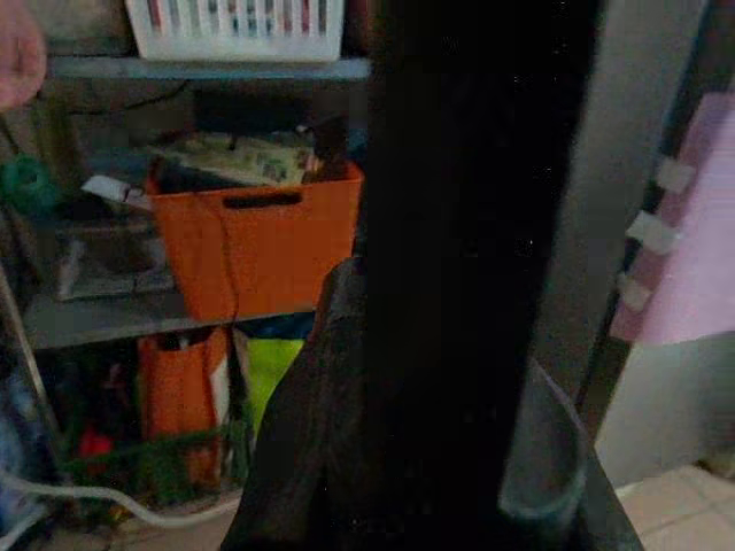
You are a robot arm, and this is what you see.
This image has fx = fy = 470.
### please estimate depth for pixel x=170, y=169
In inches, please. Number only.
24.4

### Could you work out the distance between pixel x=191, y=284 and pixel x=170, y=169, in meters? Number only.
0.156

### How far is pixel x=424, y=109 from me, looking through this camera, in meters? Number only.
0.039

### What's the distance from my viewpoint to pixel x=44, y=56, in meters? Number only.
0.480

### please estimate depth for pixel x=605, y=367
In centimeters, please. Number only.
73.1

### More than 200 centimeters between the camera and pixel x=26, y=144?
no

